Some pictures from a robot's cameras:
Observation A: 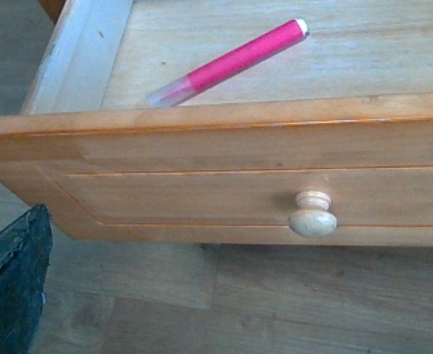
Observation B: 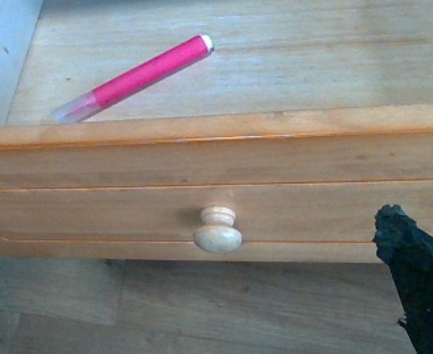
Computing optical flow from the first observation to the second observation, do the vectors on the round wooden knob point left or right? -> left
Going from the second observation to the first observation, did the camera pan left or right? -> left
